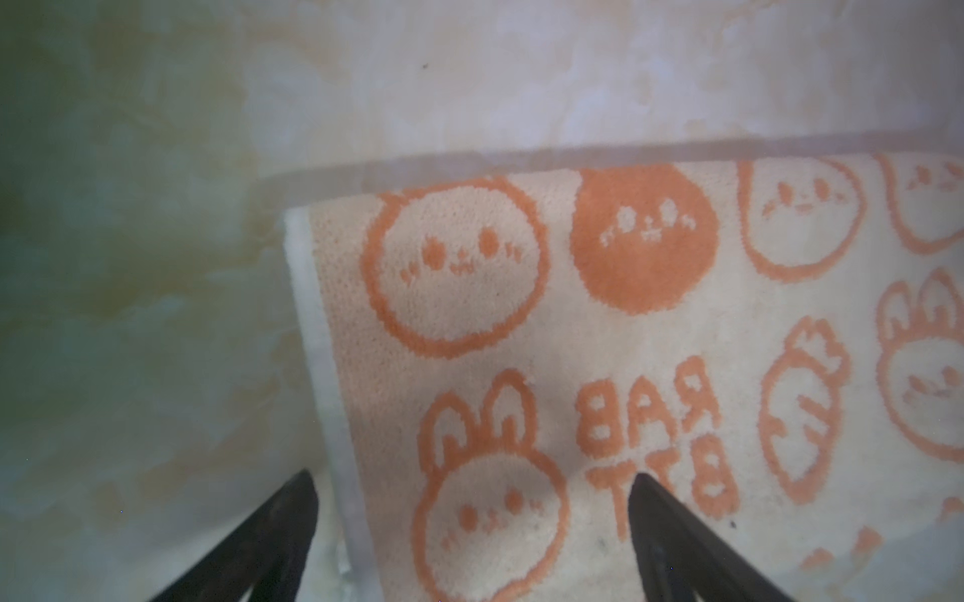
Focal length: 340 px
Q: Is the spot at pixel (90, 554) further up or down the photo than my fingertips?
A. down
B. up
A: A. down
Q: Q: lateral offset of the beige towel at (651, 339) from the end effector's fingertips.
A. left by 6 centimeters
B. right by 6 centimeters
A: B. right by 6 centimeters
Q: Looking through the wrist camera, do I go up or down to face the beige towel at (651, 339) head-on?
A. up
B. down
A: A. up
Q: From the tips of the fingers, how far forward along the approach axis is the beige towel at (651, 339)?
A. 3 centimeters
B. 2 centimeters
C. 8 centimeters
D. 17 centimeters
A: A. 3 centimeters
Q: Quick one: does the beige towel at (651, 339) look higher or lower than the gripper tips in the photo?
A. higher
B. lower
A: A. higher
